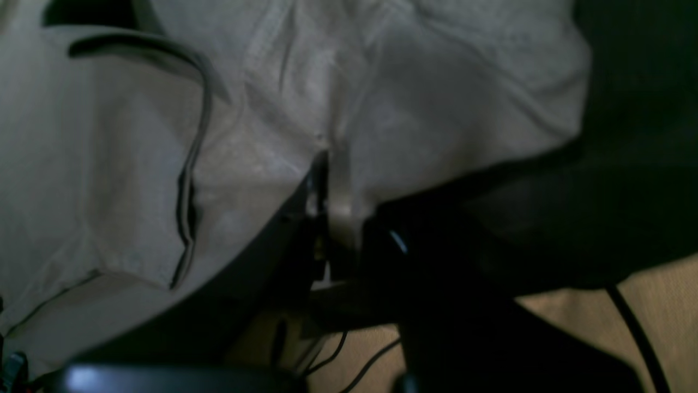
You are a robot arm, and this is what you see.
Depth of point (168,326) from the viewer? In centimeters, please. 5.1 centimeters
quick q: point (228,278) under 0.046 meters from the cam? Nope
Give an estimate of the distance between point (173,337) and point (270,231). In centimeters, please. 3.4 centimeters
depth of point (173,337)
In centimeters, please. 4.9 centimeters
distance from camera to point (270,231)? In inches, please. 3.1 inches
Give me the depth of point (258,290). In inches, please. 2.3 inches
